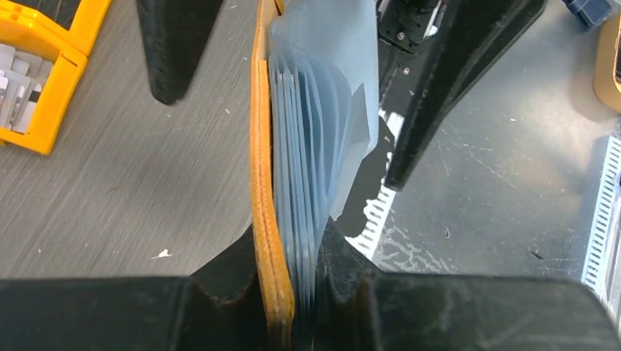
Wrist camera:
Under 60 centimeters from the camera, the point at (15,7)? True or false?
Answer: true
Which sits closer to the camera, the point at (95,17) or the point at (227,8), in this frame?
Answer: The nearer one is the point at (95,17).
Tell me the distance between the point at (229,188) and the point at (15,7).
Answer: Roughly 28.4 centimeters.
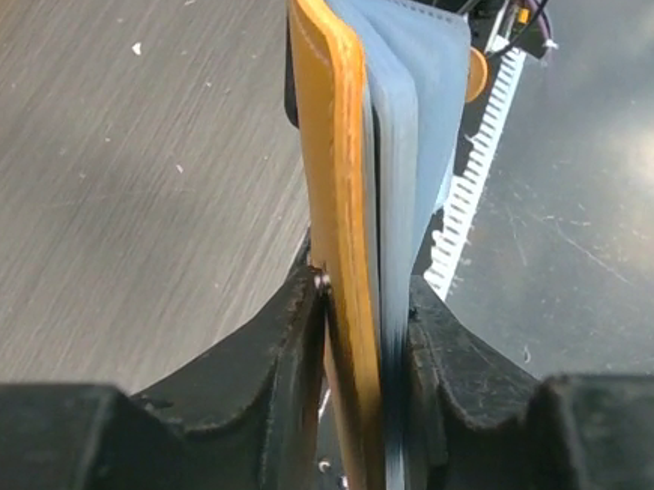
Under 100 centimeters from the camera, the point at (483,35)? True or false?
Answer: true
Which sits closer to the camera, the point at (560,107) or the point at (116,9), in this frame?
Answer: The nearer one is the point at (116,9).
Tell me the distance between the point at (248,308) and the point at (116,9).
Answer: Roughly 26.7 centimeters.
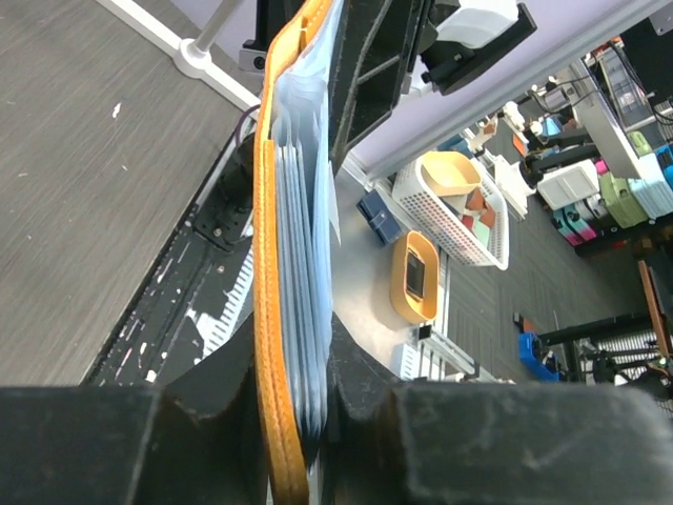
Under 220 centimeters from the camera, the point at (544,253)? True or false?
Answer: false
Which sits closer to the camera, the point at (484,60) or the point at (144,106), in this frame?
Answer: The nearer one is the point at (484,60).
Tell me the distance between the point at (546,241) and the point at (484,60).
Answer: Roughly 459.0 centimeters.
